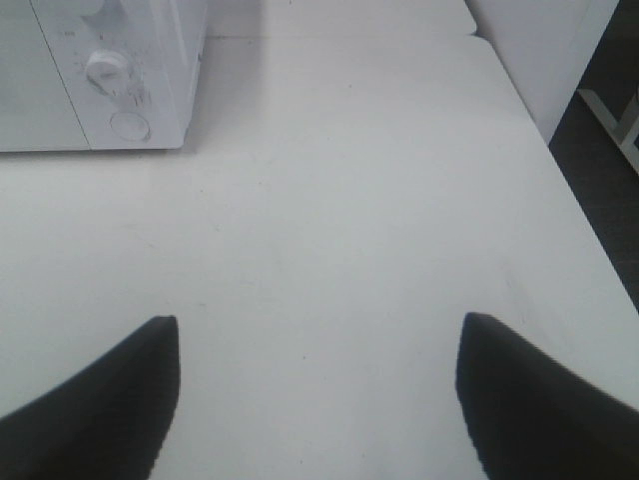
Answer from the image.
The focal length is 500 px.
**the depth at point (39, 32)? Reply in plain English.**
Looking through the camera, point (39, 32) is about 41.6 centimeters away.

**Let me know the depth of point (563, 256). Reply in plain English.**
Point (563, 256) lies at roughly 45.9 centimeters from the camera.

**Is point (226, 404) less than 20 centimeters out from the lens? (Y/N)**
N

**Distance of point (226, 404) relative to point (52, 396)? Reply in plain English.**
Point (52, 396) and point (226, 404) are 30.0 centimeters apart.

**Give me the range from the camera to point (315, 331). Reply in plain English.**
The range from the camera to point (315, 331) is 40.1 centimeters.

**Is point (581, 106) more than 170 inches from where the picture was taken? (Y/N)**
N

